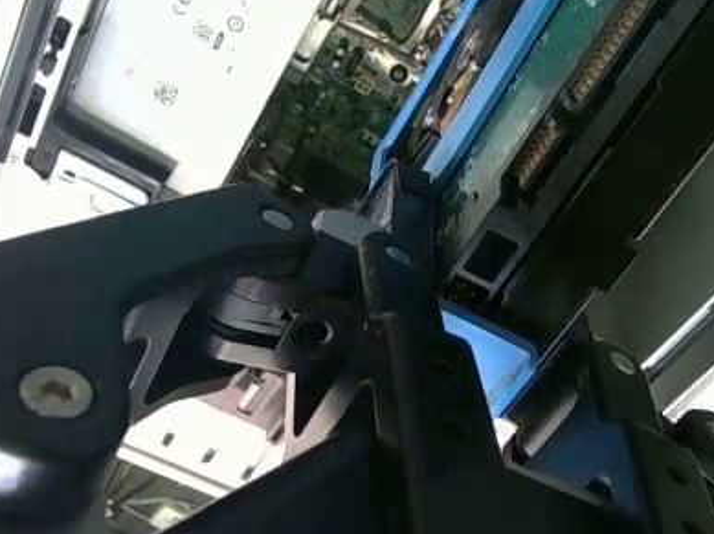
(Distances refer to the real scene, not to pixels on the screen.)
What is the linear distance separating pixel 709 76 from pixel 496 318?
5.3cm

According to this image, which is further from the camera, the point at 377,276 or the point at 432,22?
the point at 432,22

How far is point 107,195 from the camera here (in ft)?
1.153

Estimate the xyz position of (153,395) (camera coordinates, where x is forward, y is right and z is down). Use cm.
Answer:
(10.0, -2.7, 1.7)

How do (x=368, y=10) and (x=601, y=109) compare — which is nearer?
(x=601, y=109)

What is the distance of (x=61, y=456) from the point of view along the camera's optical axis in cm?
6.5

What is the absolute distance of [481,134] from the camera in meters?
0.144

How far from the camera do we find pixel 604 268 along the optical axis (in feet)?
0.402

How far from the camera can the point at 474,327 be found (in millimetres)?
123

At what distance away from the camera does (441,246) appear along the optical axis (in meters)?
0.136

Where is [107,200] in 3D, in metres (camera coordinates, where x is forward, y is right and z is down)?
(0.353, -0.116, -0.031)

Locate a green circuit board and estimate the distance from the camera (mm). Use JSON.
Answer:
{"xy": [575, 66], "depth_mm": 112}

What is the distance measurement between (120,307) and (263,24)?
25.3cm

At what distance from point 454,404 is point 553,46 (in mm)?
72

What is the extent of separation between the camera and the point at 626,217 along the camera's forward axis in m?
0.118

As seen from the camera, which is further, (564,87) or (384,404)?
(564,87)

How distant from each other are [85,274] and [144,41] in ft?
0.864

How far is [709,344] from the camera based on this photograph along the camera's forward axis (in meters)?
0.353
